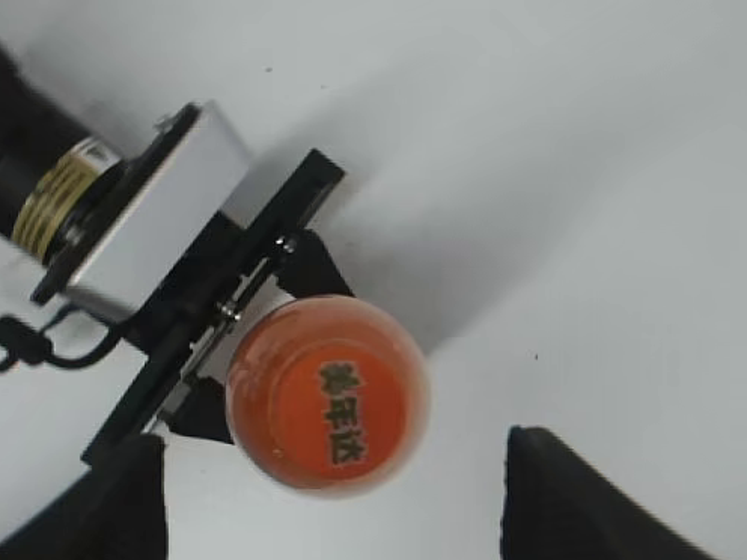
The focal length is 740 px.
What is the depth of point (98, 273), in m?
0.218
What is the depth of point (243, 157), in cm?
23.2
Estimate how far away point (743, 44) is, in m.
0.407
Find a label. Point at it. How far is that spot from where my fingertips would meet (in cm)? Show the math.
Where the fingertips would meet: pixel (341, 488), depth: about 12.1 cm
Label: pixel (62, 187), depth: about 28.1 cm
Forward = object depth - fingertip depth = 28.1 - 12.1 = 16.0 cm
Right of the fingertips: about -10.7 cm
Down from the fingertips: about -8.1 cm
Straight-line distance = sqrt(forward^2 + right^2 + down^2) = sqrt(16.0^2 + (-10.7)^2 + (-8.1)^2) = 20.9 cm
